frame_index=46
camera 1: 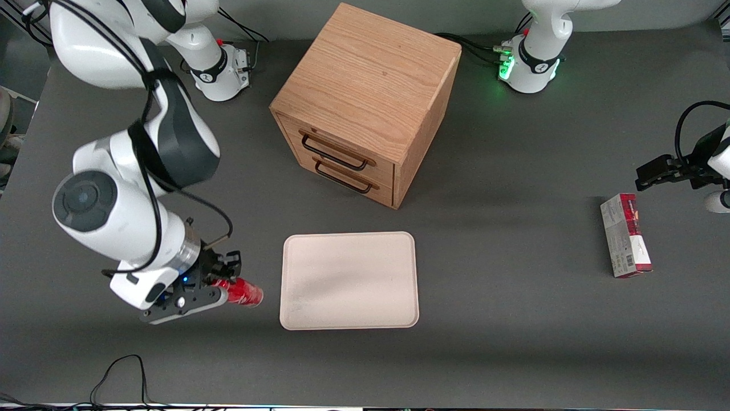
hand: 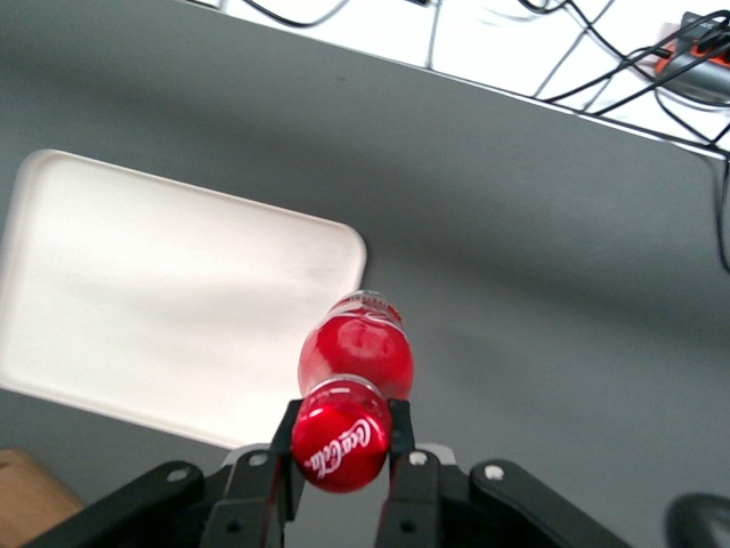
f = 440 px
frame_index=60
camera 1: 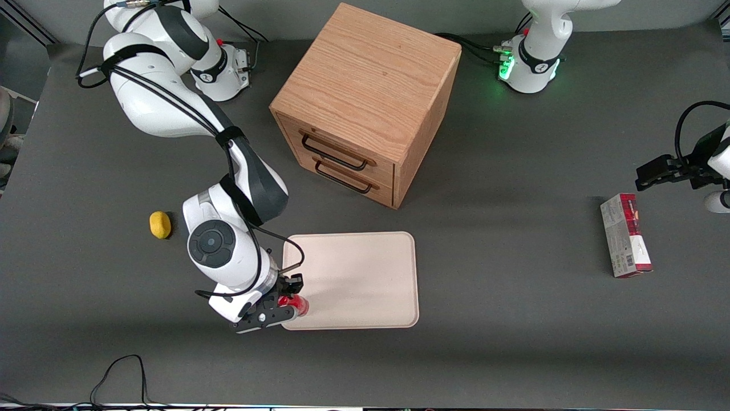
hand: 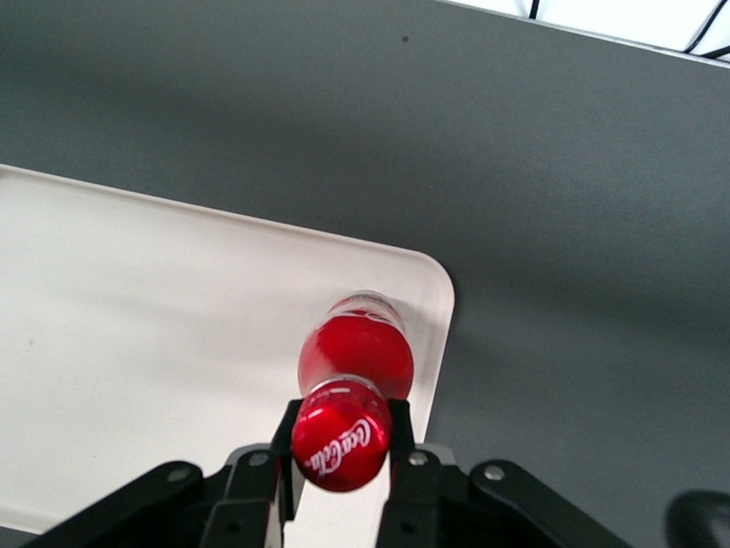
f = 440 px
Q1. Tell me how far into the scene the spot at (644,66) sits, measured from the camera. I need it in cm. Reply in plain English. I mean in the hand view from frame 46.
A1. The picture puts the spot at (644,66) at a depth of 47.2 centimetres.

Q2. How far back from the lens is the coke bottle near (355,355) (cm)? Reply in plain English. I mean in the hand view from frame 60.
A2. Relative to the camera, the coke bottle near (355,355) sits at a depth of 16.2 centimetres.

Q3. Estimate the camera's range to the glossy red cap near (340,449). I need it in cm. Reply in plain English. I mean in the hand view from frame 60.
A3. Looking through the camera, the glossy red cap near (340,449) is about 11.6 centimetres away.

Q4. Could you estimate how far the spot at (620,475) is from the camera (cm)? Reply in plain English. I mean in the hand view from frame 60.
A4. In camera coordinates, the spot at (620,475) has a depth of 32.1 centimetres.

